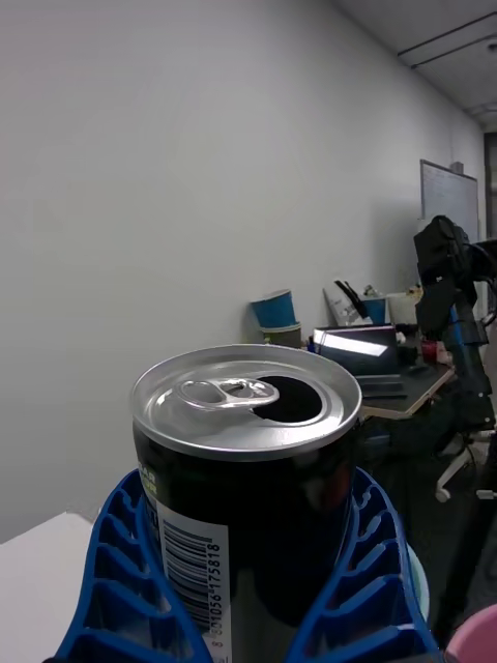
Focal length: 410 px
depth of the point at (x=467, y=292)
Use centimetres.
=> 49 centimetres
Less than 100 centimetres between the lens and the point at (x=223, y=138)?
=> nope
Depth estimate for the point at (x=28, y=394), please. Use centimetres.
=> 121 centimetres
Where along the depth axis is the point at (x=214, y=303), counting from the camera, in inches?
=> 70 inches
